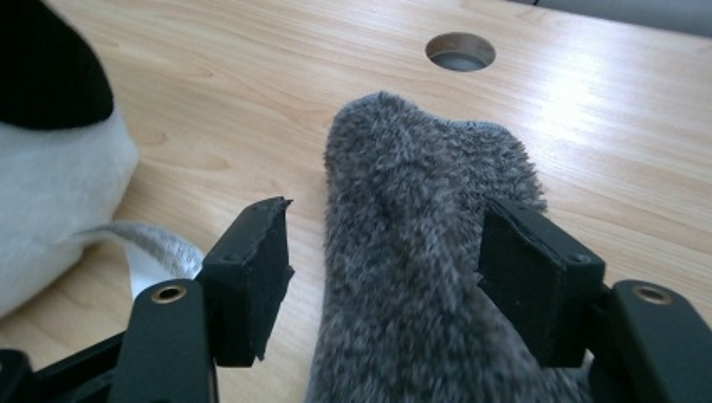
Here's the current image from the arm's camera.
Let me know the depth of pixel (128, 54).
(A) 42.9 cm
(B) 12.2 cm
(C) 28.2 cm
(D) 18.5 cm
(C) 28.2 cm

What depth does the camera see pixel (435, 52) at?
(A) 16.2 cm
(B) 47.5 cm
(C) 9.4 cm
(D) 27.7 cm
(D) 27.7 cm

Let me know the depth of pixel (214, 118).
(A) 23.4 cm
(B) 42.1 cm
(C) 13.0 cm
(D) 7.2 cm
(A) 23.4 cm

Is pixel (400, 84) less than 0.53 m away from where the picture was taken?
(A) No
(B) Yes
(B) Yes

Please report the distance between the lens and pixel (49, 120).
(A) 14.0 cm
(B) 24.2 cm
(A) 14.0 cm

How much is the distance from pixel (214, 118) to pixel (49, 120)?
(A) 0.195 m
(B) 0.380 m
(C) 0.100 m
(C) 0.100 m

